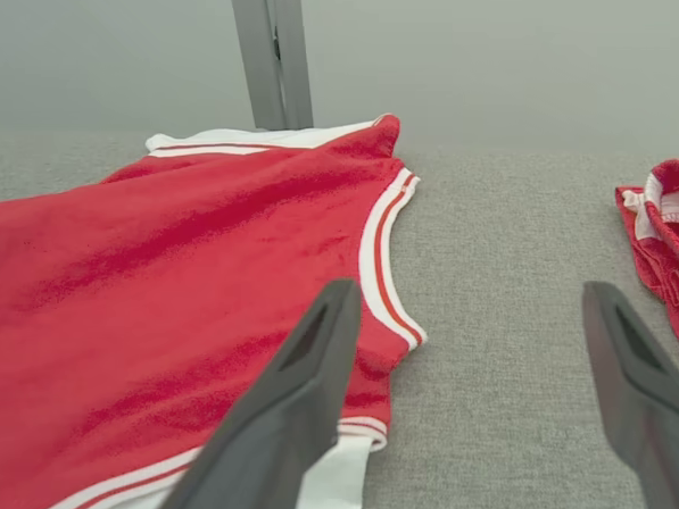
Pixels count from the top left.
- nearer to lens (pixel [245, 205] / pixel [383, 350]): Pixel [383, 350]
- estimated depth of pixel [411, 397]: 22cm
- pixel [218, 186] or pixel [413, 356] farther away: Pixel [218, 186]
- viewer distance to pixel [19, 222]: 29cm
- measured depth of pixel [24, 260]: 28cm
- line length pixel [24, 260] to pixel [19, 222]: 2cm
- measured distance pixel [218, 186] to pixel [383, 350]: 14cm
